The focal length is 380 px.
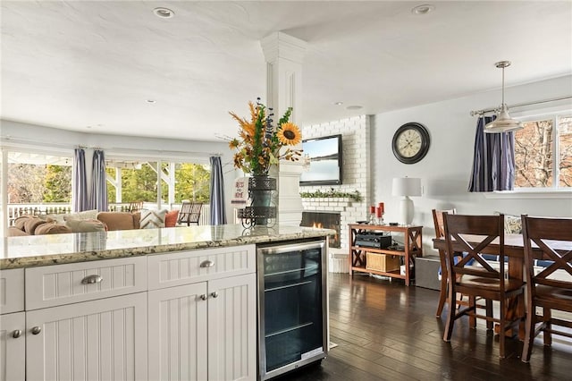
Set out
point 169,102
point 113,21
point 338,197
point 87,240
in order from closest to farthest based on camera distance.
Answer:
point 87,240
point 113,21
point 169,102
point 338,197

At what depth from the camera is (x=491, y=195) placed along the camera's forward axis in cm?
475

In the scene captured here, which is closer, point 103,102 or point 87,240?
point 87,240

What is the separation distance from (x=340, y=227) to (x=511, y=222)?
2.72 metres

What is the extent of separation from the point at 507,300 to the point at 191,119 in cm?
533

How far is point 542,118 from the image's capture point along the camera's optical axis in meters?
4.43

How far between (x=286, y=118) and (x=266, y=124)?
0.48 feet

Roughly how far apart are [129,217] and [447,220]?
5.84m

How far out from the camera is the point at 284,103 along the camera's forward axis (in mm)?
2973

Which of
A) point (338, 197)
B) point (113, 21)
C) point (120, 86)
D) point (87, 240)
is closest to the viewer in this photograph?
point (87, 240)

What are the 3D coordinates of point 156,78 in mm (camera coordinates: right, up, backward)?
(-1431, 1243, -4211)

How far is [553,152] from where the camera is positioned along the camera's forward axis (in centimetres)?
437

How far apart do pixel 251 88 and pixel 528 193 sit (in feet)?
11.5

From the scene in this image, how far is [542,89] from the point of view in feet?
14.3

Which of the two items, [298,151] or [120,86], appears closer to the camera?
[298,151]

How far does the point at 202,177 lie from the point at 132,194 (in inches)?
66.4

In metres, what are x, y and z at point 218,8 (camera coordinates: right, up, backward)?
(-0.46, 1.24, -2.60)

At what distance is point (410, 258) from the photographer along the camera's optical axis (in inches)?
198

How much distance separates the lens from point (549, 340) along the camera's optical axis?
112 inches

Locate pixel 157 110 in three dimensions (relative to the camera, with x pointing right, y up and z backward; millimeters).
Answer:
(-1970, 1229, -5836)

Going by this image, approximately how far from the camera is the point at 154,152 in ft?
28.5

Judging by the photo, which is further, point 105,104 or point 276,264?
point 105,104

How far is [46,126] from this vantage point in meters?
7.13
